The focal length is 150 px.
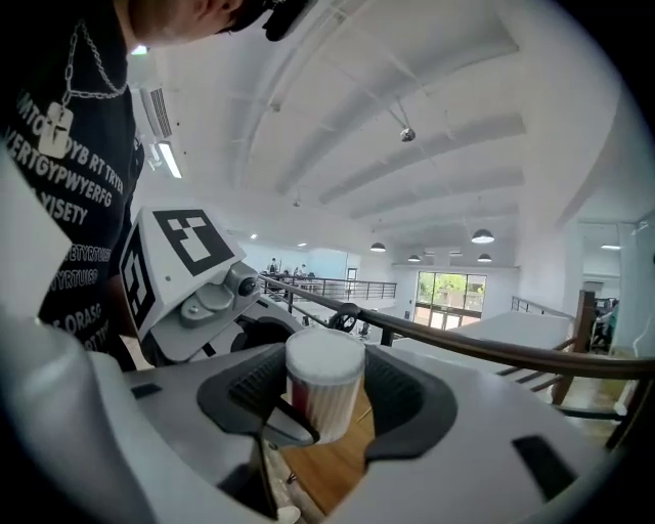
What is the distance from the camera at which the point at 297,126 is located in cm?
204.8

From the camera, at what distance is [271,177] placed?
3645mm

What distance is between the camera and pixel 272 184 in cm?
400.7

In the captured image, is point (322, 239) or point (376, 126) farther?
point (322, 239)

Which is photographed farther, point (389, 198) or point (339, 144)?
point (389, 198)

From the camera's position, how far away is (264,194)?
4.36m

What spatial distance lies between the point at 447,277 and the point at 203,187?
9.15 m

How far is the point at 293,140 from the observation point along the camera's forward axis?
2.40 meters

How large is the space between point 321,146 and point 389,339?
3.26 meters

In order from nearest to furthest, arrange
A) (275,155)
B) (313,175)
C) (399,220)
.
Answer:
1. (275,155)
2. (313,175)
3. (399,220)

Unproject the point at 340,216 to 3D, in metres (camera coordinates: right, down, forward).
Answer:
(0.467, -1.816, 5.417)

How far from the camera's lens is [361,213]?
5.04m

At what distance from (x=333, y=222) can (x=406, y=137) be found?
13.407ft

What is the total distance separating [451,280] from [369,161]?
224.26 inches

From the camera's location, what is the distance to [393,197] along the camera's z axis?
4.08 metres

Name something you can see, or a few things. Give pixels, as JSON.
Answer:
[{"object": "white lid", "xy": [326, 357]}]

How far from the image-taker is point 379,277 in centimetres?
600.4

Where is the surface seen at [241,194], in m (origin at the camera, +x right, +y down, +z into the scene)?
(-2.595, -2.163, 4.065)
